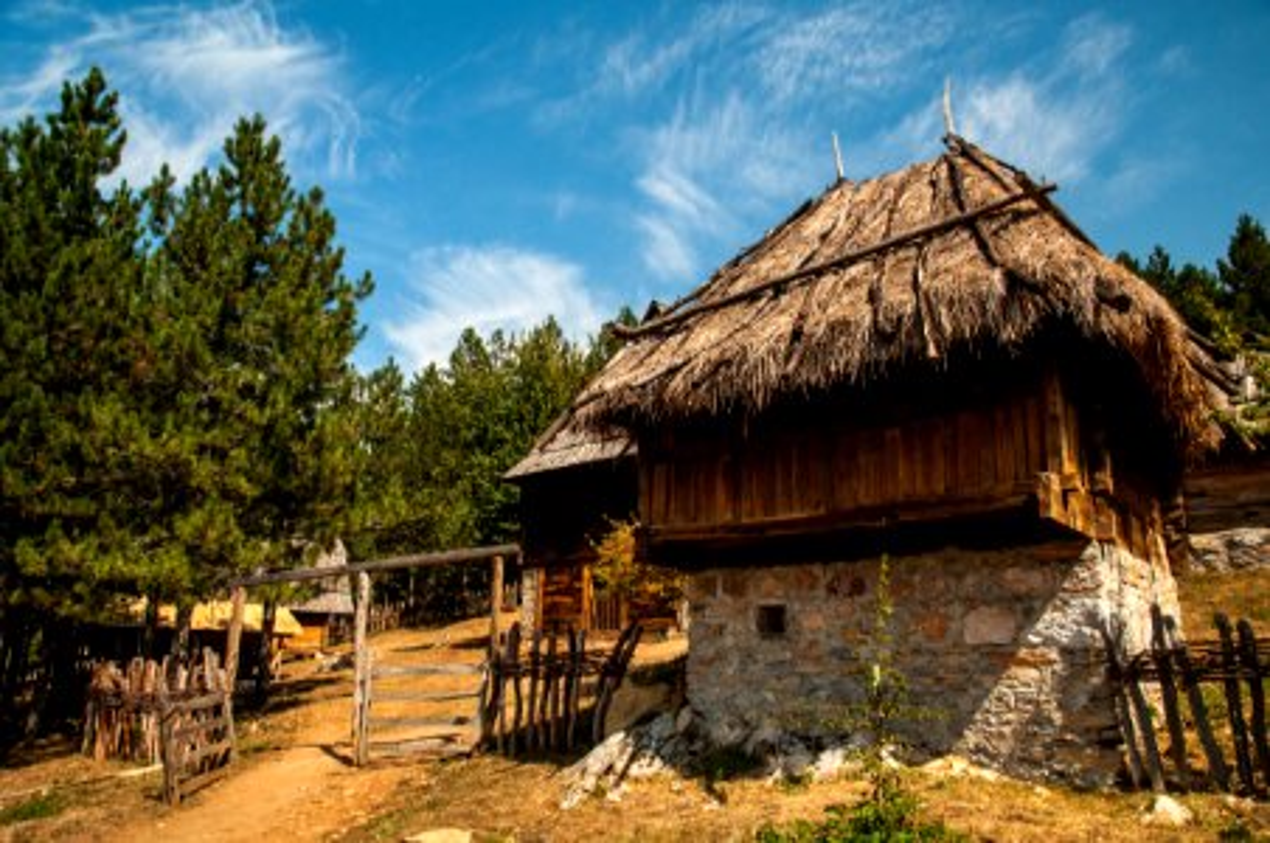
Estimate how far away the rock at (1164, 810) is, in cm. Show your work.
Endpoints: (1144, 813), (1193, 819)
Physical size ≈ 33.5 cm
Size in pixels = √((1193 − 1144)² + (819 − 813)²) = 49 px
Focal length ≈ 920 px
Depth = focal length × physical size / size in pixels = 920 × 33.5 / 49 = 629.0 cm
